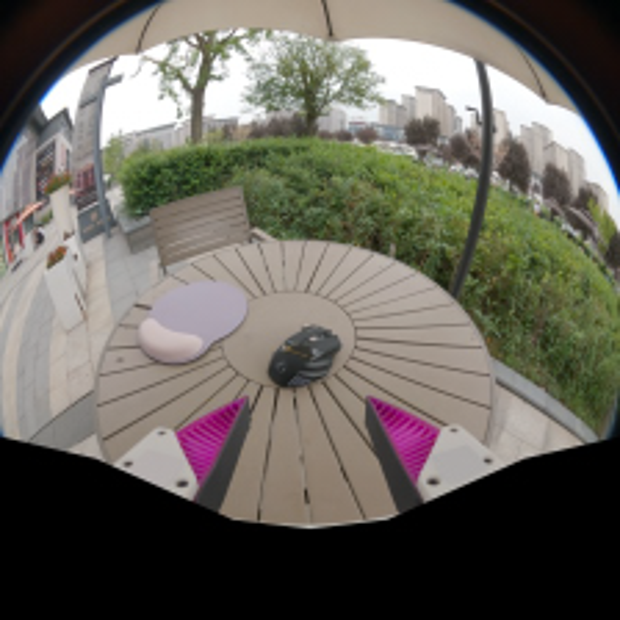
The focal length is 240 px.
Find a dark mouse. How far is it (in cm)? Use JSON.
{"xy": [305, 358], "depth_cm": 35.5}
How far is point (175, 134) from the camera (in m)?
3.19
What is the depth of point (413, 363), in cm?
38.5
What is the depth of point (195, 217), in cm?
100.4
